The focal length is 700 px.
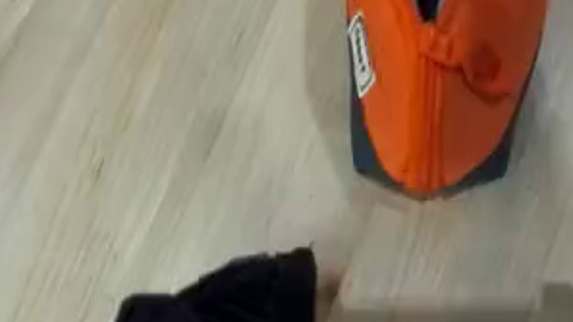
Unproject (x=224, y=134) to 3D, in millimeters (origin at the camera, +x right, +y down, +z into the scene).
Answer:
(-33, -14, 383)

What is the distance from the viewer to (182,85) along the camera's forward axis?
1.297 feet

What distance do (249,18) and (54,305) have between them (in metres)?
0.188

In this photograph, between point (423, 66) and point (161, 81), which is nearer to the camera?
point (423, 66)

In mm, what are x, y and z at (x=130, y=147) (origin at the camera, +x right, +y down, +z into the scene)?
(-85, -7, 389)

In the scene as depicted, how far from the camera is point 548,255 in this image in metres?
0.338

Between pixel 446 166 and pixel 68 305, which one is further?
pixel 68 305

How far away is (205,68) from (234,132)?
42 mm

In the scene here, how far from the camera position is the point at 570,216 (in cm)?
34.2

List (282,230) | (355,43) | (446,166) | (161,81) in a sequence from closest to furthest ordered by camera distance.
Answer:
(446,166) → (355,43) → (282,230) → (161,81)

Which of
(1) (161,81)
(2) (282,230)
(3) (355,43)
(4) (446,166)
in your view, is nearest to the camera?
(4) (446,166)

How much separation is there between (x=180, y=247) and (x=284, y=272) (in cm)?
20.5

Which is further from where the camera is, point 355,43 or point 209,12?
point 209,12

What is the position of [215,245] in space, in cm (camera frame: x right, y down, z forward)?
(-3.7, 4.4, 36.6)

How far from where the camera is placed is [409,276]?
34.6cm

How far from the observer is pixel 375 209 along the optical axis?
358 millimetres

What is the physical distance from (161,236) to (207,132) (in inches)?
2.42

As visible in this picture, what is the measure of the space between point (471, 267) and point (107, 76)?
8.87 inches

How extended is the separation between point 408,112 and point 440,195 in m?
0.075

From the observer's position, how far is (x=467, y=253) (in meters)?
0.344

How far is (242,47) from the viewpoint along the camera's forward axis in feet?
1.301

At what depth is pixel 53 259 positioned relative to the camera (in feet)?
1.238

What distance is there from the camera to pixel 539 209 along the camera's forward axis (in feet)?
1.133
